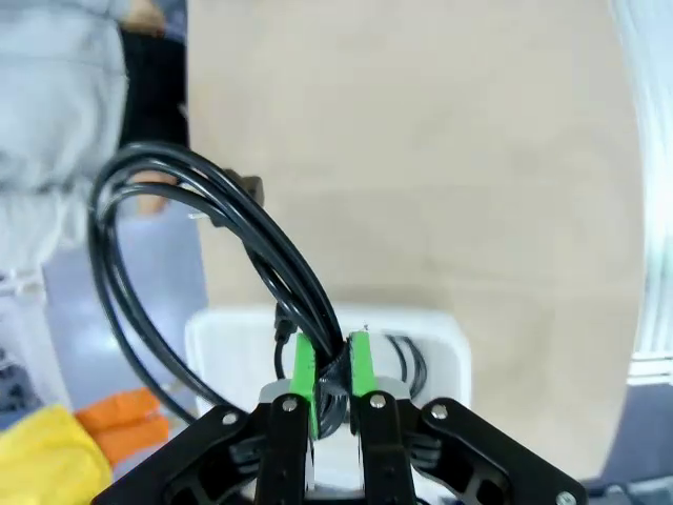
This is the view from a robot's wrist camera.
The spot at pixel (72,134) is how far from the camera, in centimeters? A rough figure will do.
44 centimeters
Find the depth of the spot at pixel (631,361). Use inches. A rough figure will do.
14 inches
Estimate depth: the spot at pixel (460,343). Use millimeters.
327 millimeters
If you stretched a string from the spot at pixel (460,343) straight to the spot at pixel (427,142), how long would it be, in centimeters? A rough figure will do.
22 centimeters
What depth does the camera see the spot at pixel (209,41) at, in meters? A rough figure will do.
0.48 meters
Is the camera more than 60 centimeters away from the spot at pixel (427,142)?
no
